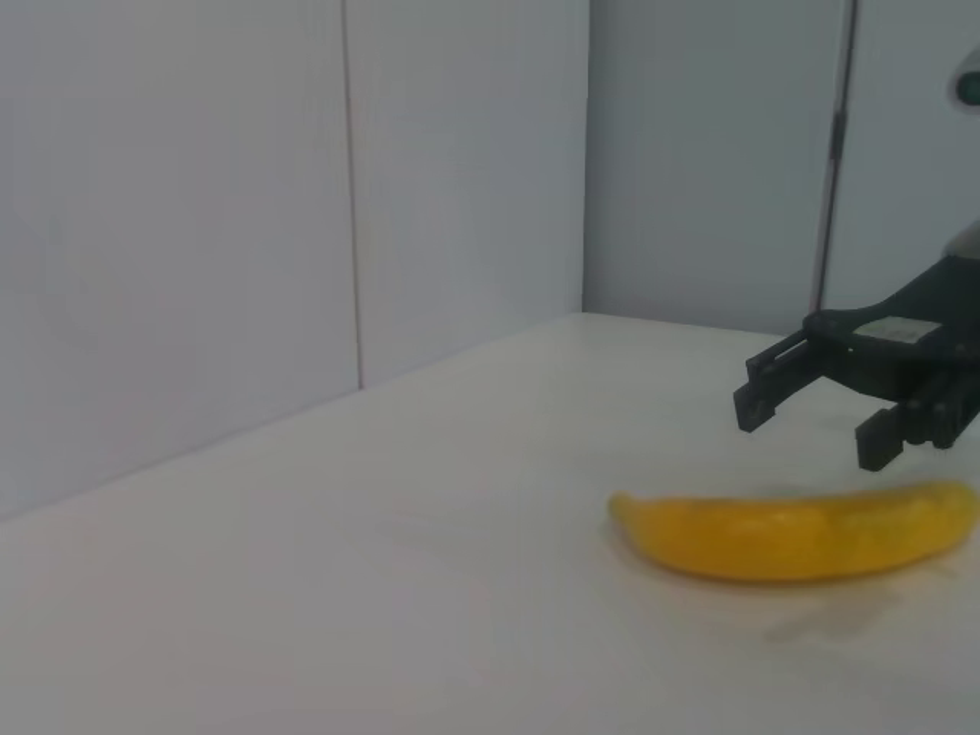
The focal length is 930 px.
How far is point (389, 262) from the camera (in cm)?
72.8
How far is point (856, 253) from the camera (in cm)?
89.0
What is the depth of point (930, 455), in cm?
58.3
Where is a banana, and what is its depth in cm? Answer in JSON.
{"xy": [787, 533], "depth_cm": 42.3}
